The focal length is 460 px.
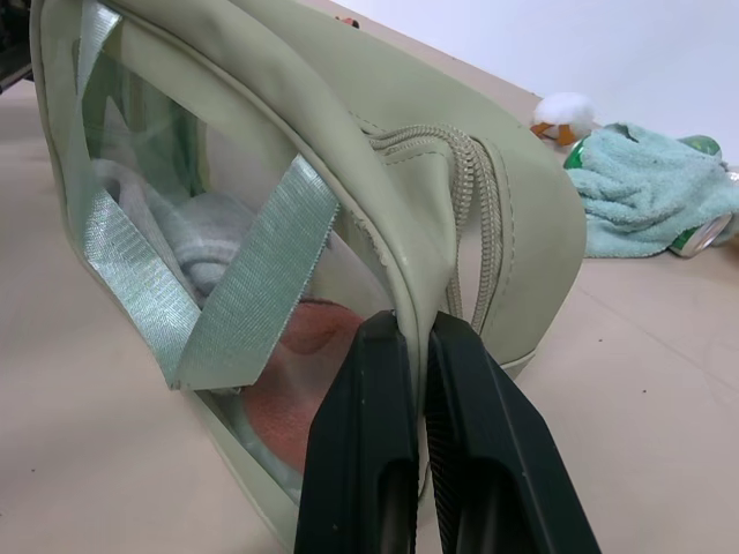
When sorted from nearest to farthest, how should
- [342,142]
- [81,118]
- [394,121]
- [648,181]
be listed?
[342,142]
[394,121]
[81,118]
[648,181]

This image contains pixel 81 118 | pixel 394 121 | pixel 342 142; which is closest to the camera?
pixel 342 142

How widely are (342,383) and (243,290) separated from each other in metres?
0.054

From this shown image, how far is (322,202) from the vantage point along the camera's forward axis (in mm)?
97

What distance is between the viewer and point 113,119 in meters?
0.183

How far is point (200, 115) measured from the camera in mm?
126

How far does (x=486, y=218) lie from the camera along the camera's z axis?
106mm

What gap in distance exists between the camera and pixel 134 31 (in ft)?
0.453

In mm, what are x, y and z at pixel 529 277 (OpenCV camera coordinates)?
(44, 0, 120)

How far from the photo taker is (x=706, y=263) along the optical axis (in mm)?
402

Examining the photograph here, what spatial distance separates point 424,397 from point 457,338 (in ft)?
0.042

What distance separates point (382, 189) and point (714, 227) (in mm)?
443

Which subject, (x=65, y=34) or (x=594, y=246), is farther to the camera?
(x=594, y=246)

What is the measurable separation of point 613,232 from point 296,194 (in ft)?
1.170

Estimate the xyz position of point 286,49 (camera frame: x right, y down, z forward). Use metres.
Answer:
(-0.018, -0.053, 0.107)

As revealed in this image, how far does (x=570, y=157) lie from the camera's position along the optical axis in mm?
442

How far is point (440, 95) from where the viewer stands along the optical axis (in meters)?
0.127

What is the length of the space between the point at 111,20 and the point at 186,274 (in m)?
0.093

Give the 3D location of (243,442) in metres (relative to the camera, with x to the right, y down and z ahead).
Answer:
(-0.050, 0.069, 0.189)

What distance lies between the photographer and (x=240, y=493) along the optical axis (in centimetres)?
18.7

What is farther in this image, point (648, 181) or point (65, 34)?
point (648, 181)

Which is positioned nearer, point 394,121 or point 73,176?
point 394,121

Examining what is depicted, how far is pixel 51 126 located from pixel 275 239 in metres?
0.154
